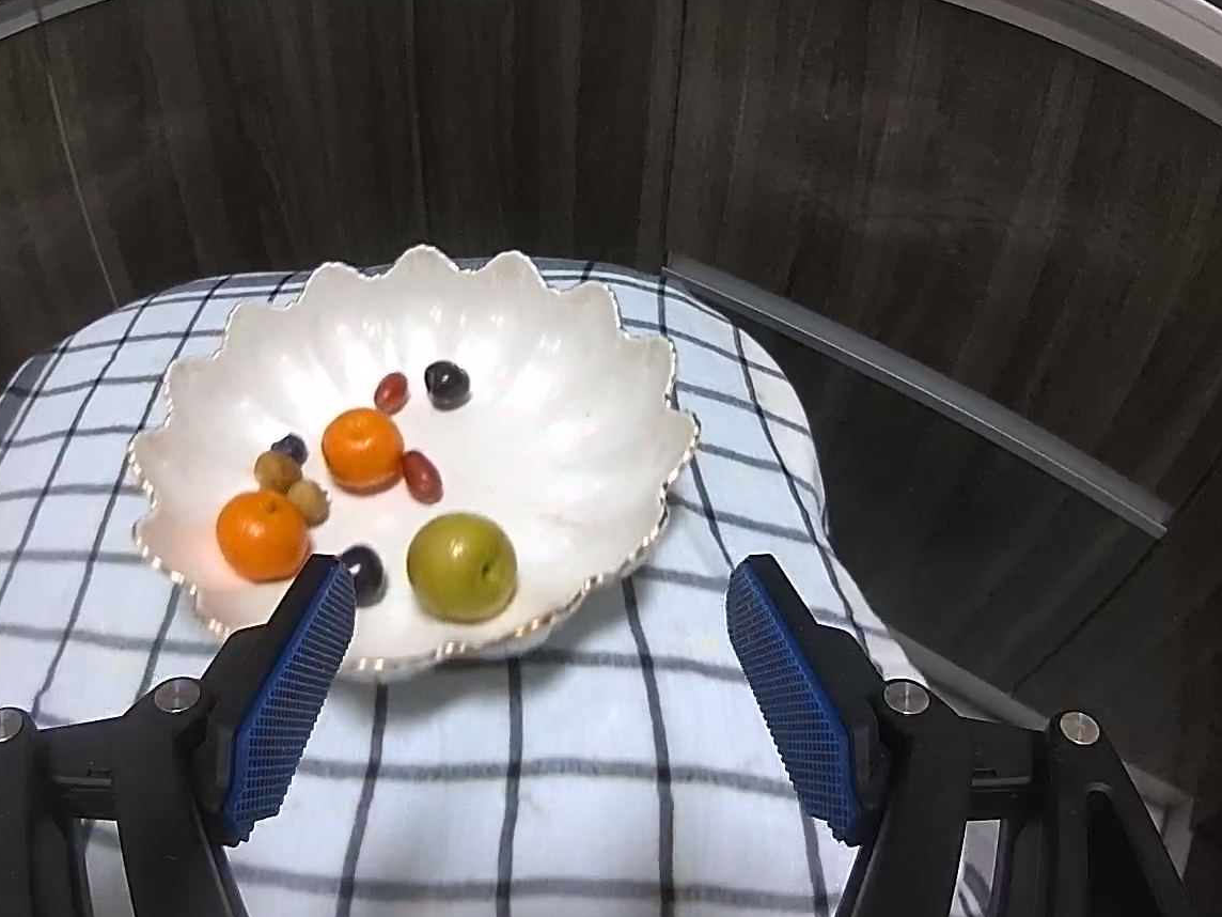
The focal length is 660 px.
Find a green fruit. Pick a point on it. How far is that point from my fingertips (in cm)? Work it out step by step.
Where the fingertips would meet: pixel (546, 565), depth ≈ 12.9 cm
Green fruit: pixel (463, 565), depth ≈ 26.9 cm
Forward = object depth - fingertip depth = 26.9 - 12.9 = 14.0 cm
Right of the fingertips ≈ -3.4 cm
Down from the fingertips ≈ 4.0 cm
Straight-line distance = sqrt(forward^2 + right^2 + down^2) = sqrt(14.0^2 + (-3.4)^2 + 4.0^2) = 15.0 cm
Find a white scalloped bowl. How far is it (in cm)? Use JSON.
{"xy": [569, 440], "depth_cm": 37.7}
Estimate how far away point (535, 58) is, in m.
0.642
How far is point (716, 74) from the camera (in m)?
0.523
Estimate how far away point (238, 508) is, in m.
0.291
